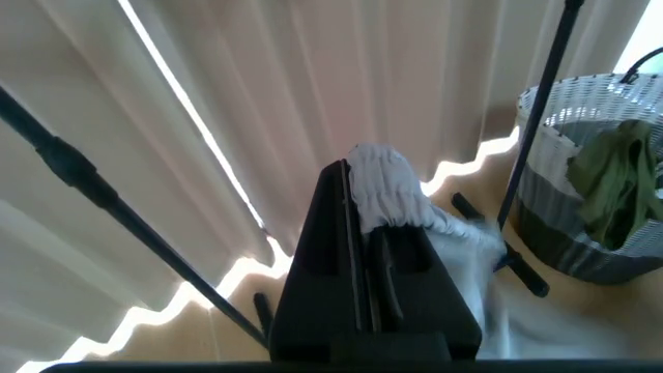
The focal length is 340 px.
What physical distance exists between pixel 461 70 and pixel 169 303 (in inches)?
44.66

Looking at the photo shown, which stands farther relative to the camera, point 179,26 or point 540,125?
point 540,125

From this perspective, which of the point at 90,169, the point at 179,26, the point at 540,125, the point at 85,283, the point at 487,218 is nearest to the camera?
the point at 90,169

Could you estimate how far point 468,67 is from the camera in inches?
36.83

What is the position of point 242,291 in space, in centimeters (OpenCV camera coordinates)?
(-27.6, 35.0, 109.5)

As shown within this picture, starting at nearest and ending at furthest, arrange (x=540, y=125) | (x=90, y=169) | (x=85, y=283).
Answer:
(x=90, y=169)
(x=540, y=125)
(x=85, y=283)

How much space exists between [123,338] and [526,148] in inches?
50.07

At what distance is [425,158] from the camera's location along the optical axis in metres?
1.112

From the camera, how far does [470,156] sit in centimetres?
121.5

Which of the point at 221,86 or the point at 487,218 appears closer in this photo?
the point at 221,86

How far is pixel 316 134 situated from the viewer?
0.868m

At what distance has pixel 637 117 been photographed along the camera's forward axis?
85.1 centimetres

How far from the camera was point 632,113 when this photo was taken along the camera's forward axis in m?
0.851

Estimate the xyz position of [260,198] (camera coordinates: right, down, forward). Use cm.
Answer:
(-18.3, 3.9, 92.2)

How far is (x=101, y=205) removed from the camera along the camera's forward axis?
396 mm

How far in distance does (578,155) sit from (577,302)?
0.505 metres

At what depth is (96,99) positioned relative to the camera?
62.1cm

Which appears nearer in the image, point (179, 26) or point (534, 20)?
point (179, 26)

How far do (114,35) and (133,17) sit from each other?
0.153ft

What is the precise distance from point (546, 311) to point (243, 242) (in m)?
0.873

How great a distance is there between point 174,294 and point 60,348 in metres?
0.351

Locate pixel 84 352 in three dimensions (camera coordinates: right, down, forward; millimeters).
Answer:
(-769, 536, 1058)

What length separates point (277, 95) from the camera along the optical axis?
0.747 metres
